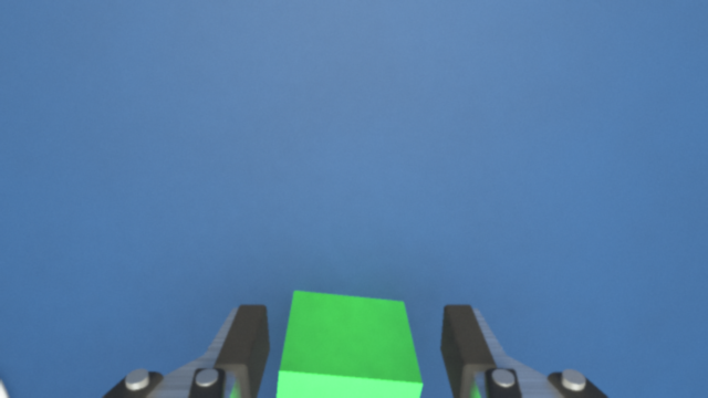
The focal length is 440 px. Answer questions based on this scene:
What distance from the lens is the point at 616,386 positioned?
8.24 inches

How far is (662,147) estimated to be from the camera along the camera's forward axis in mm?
167

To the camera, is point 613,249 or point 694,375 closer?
point 613,249

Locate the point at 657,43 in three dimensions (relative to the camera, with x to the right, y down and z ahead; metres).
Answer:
(0.106, -0.054, 0.154)

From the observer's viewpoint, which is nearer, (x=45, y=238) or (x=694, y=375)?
(x=45, y=238)

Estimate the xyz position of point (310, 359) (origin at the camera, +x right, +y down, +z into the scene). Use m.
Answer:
(-0.015, 0.054, 0.148)

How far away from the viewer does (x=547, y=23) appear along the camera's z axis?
0.15m

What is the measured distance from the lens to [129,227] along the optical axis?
173mm

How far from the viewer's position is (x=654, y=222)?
0.18 m

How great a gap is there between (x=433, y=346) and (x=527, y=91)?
0.12 meters

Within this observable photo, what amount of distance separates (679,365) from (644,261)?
0.06 metres

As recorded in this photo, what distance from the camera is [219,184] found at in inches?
6.61

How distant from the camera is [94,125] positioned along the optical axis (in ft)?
0.52

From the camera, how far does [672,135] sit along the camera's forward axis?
16.6cm

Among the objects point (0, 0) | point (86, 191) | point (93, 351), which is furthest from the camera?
point (93, 351)

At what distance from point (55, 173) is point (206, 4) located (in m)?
0.09

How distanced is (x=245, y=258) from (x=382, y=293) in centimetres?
5.9
